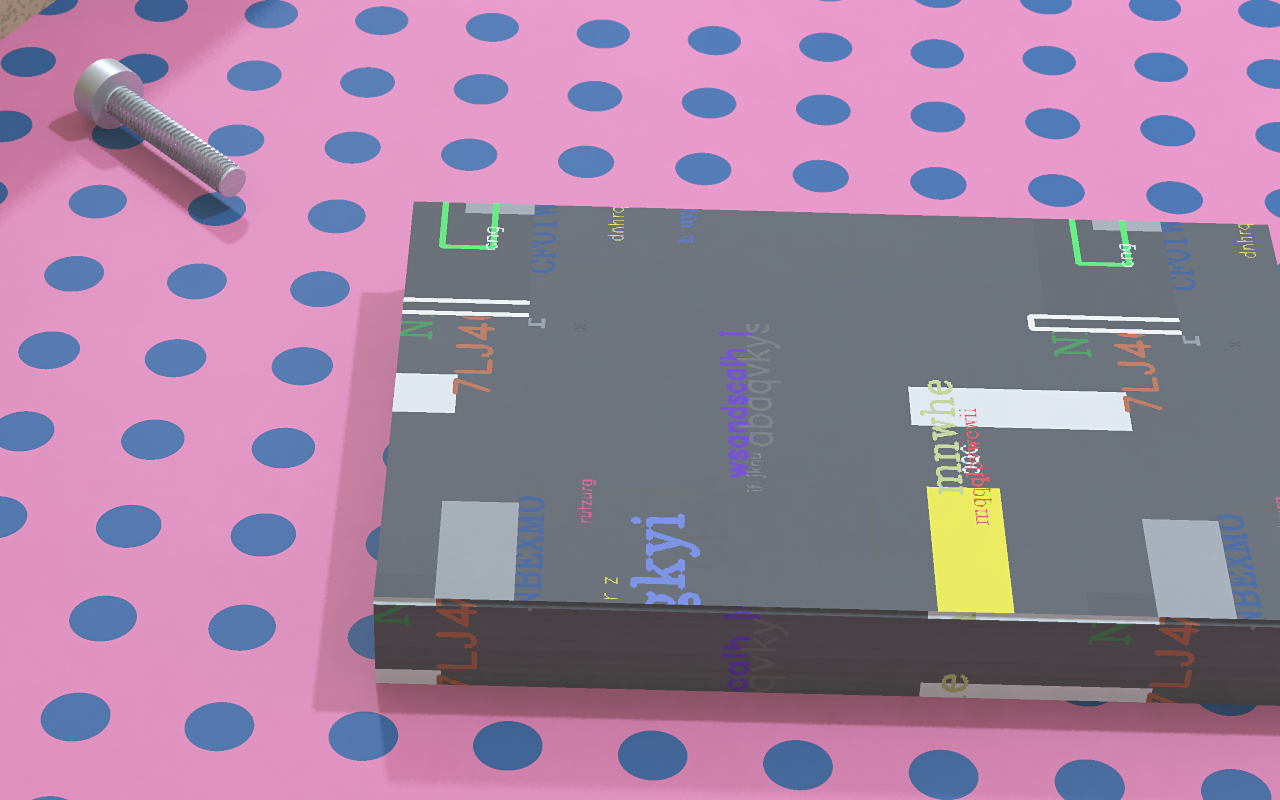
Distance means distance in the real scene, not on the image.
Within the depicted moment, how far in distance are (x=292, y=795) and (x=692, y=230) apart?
0.17m

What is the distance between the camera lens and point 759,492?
661 millimetres

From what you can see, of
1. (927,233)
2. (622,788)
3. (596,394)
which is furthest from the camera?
(927,233)

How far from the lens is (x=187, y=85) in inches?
31.72

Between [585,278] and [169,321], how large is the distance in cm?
9.5

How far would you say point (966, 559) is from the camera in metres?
0.65

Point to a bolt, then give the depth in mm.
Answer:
(127,106), 779 mm

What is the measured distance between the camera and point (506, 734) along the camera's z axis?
25.09 inches

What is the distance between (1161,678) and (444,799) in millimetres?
141

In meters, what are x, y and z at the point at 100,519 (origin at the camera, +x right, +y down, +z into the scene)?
(-0.111, 0.025, 0.682)

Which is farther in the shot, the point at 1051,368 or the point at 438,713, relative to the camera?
the point at 1051,368

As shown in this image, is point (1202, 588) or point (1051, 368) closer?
point (1202, 588)

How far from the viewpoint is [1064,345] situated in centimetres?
70.1

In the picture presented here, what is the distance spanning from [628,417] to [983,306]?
0.281 ft

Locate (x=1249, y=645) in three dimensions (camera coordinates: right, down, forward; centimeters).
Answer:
(11.7, 4.7, 63.9)

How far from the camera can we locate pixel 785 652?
641 millimetres

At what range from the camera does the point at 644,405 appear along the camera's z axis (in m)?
0.68

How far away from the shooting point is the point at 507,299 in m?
0.71
